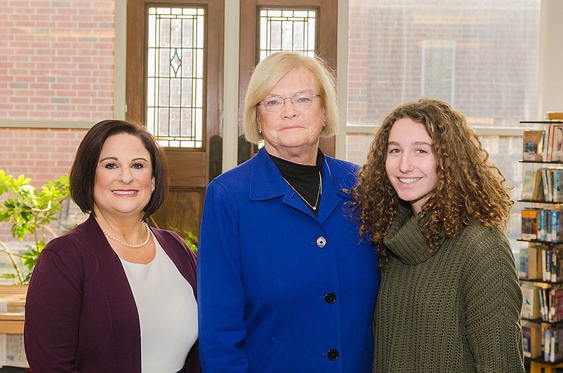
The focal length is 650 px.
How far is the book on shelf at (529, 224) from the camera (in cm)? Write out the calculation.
Edge pixels: (529, 208), (528, 240)
Physical span ≈ 23.3 cm
Span in pixels = sqrt((529 - 528)^2 + (240 - 208)^2) = 32 px
Distance from the camera = focal length * physical span / span in pixels = 650 * 23.3 / 32 = 473.3 cm
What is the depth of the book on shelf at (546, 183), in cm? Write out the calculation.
Edge pixels: (545, 168), (548, 202)
Physical span ≈ 24.4 cm
Span in pixels = sqrt((548 - 545)^2 + (202 - 168)^2) = 34 px
Distance from the camera = focal length * physical span / span in pixels = 650 * 24.4 / 34 = 466.5 cm
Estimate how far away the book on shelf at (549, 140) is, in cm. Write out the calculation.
Edge pixels: (550, 124), (547, 161)
Physical span ≈ 26.9 cm
Span in pixels = sqrt((550 - 547)^2 + (161 - 124)^2) = 37 px
Distance from the camera = focal length * physical span / span in pixels = 650 * 26.9 / 37 = 472.6 cm
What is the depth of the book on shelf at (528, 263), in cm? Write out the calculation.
Edge pixels: (529, 243), (529, 280)
Physical span ≈ 26.9 cm
Span in pixels = 280 - 243 = 37 px
Distance from the camera = focal length * physical span / span in pixels = 650 * 26.9 / 37 = 472.6 cm
